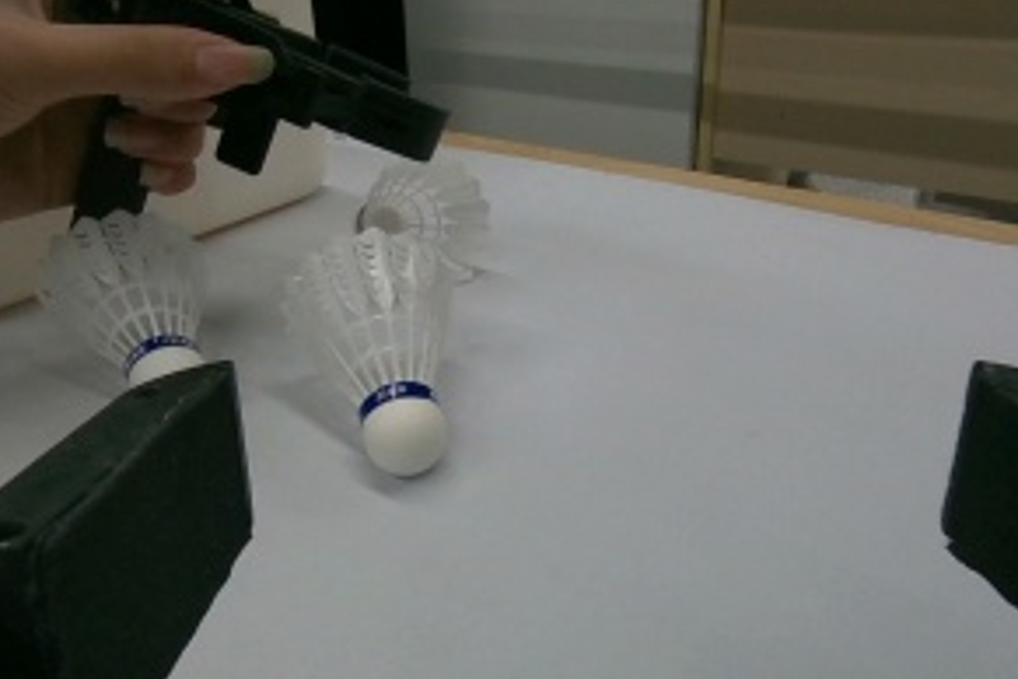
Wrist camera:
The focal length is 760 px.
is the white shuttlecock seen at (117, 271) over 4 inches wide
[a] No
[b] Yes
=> [a]
